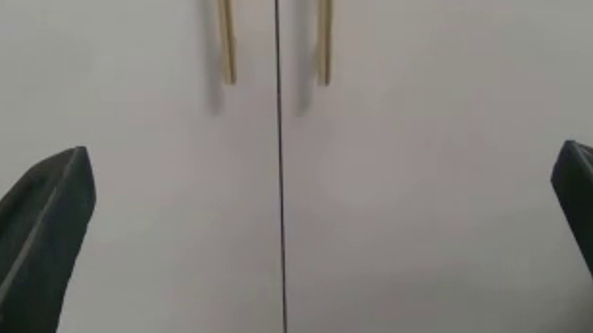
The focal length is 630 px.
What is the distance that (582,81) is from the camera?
0.567 metres

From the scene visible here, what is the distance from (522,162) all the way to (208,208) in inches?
12.61

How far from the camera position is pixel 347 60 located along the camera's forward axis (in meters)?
0.555

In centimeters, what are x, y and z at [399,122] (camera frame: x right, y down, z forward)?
(9.6, -4.1, 59.5)

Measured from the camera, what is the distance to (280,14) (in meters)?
0.530

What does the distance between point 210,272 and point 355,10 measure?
0.350 m

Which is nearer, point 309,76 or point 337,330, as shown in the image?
point 309,76

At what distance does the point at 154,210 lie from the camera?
2.185 ft

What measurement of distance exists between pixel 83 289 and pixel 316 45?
0.415 meters

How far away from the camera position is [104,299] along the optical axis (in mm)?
751

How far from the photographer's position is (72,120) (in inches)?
23.46

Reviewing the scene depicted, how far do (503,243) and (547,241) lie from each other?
4.8 cm

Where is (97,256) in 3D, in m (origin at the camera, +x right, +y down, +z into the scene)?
(-0.226, 0.103, 0.705)

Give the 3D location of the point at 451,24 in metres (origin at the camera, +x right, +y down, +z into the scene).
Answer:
(0.129, -0.118, 0.534)

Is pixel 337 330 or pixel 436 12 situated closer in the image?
pixel 436 12

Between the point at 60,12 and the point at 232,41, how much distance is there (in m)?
0.150

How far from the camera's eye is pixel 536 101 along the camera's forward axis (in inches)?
22.79

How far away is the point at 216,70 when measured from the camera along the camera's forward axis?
1.847 feet

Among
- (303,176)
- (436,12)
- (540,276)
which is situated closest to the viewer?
(436,12)

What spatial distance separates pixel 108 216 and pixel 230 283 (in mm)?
163

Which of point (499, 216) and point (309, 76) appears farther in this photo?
point (499, 216)

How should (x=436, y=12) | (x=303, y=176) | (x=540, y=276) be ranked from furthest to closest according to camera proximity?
(x=540, y=276)
(x=303, y=176)
(x=436, y=12)

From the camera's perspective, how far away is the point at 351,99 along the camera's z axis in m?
0.580
